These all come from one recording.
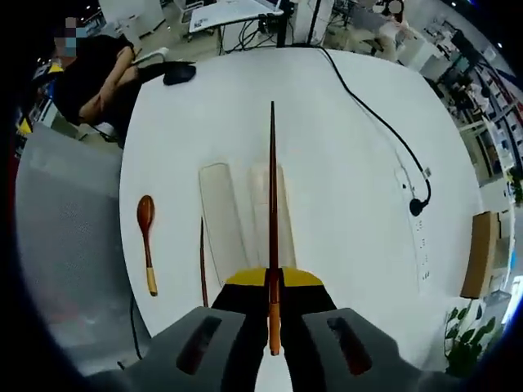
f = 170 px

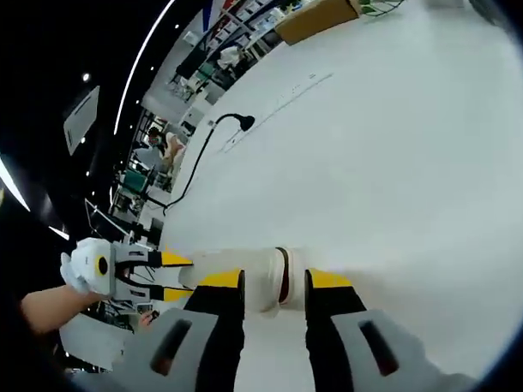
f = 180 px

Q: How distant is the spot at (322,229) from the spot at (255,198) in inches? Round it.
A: 5
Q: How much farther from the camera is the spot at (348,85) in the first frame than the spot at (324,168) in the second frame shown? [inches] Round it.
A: 7
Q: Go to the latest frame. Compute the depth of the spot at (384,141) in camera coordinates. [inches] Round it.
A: 5
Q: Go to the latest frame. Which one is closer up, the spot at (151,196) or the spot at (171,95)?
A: spot at (151,196)
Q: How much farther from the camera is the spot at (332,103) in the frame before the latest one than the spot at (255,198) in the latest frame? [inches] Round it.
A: 3
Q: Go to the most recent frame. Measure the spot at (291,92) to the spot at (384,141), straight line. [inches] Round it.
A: 9
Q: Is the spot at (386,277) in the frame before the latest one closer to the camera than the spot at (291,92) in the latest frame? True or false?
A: true
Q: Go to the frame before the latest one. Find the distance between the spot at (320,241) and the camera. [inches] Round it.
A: 10
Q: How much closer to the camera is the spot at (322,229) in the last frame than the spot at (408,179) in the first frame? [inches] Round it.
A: 5
